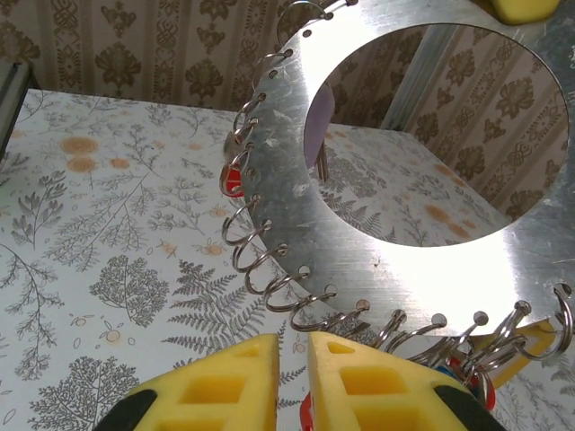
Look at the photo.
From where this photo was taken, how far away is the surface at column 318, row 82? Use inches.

5.5 in

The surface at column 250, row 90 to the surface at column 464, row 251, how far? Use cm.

64.7 cm

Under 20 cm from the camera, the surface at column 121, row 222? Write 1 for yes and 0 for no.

0

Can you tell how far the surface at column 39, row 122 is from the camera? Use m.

0.425 m

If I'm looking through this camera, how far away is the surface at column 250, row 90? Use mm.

685 mm

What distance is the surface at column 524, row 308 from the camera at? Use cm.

9.8 cm

